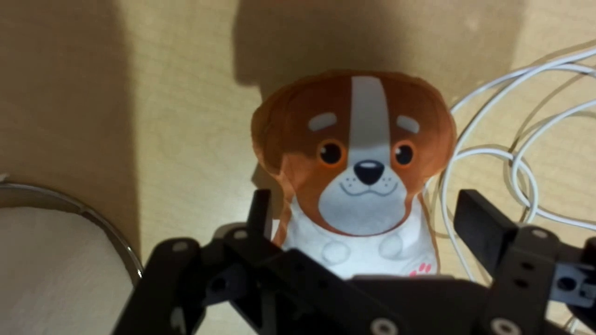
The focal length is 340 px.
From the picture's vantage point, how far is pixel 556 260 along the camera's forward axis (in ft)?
0.336

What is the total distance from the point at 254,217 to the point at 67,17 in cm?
16.0

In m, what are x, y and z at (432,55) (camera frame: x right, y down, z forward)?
(0.075, -0.064, 0.194)

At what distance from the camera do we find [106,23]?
187mm

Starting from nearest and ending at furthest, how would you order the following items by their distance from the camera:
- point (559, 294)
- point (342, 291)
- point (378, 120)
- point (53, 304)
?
point (342, 291), point (559, 294), point (378, 120), point (53, 304)

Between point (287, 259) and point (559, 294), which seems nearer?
point (287, 259)

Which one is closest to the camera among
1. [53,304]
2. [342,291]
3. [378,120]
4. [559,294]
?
[342,291]

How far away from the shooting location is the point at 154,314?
3.18 inches

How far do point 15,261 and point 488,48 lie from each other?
10.81 inches

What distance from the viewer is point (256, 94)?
200 mm

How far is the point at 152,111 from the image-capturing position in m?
0.202

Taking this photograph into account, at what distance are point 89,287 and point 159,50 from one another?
142 mm

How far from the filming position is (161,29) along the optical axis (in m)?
0.189

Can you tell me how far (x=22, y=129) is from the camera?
0.673ft

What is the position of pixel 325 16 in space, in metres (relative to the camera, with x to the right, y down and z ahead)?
(0.014, -0.083, 0.187)

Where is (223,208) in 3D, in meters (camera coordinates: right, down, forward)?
(-0.049, 0.026, 0.222)

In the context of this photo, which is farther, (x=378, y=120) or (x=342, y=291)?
(x=378, y=120)

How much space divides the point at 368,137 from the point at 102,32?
15.7 cm

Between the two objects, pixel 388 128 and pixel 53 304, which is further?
pixel 53 304

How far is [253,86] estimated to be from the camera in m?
0.199

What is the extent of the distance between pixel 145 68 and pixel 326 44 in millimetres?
103

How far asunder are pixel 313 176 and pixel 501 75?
0.433ft

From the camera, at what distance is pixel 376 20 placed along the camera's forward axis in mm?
188
